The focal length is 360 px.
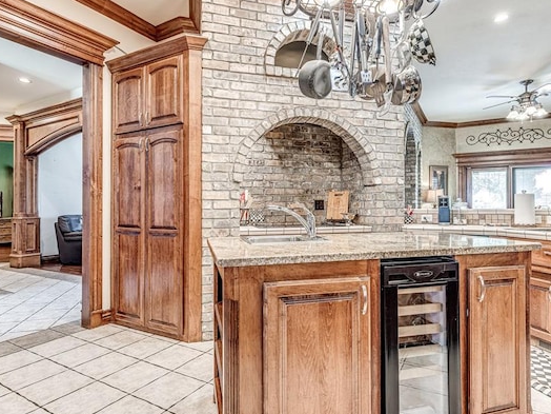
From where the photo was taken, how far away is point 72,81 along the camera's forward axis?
213 inches

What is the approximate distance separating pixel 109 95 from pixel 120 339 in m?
2.21

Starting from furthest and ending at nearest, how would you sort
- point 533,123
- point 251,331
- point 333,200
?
point 533,123
point 333,200
point 251,331

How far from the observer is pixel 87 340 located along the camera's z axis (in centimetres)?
306

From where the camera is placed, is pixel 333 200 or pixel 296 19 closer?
pixel 296 19

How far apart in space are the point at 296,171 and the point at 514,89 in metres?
4.54

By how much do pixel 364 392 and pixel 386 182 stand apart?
245 centimetres

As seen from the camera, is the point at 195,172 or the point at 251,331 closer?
the point at 251,331

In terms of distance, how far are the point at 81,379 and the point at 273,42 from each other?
2.99 meters

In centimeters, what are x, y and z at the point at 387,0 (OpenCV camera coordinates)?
(65, -119, 203)

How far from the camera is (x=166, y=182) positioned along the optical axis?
10.1 feet

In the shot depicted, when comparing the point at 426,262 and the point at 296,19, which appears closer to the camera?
the point at 426,262

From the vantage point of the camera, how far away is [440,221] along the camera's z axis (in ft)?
13.4

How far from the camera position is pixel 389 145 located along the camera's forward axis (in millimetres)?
3629

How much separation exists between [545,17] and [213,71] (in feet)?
11.8

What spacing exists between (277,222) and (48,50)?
8.94 feet

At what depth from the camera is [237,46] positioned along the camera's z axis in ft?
10.2

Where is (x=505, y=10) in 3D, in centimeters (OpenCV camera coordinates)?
(236, -202, 357)

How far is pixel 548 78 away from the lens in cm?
558

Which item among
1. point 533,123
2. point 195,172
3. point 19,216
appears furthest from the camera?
point 533,123

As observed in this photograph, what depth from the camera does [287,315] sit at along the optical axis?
4.69 feet

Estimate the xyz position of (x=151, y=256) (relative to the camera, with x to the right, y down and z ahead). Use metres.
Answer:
(-1.07, 0.43, 3.17)

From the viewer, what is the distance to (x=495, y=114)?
767cm
